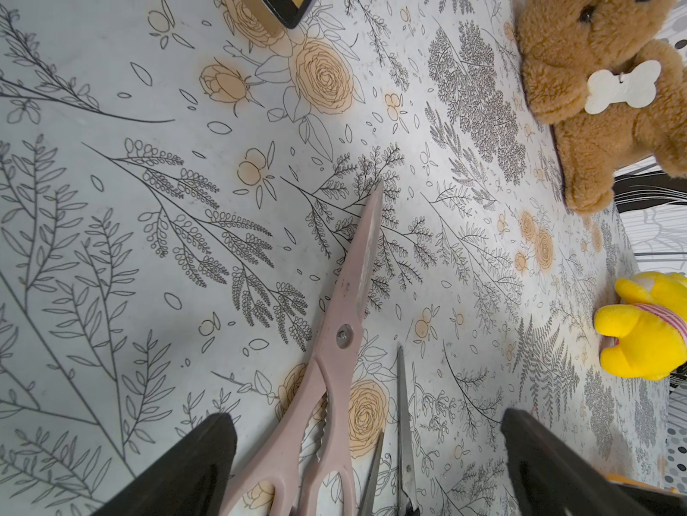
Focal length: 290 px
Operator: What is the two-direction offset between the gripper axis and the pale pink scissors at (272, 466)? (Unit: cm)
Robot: 4.0 left, then 4.7 down
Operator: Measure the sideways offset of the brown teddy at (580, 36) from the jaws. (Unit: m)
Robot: 0.196 right
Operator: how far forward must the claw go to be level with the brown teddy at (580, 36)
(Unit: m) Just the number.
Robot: 0.255
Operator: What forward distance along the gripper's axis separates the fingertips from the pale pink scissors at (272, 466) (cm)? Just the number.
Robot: 1.4
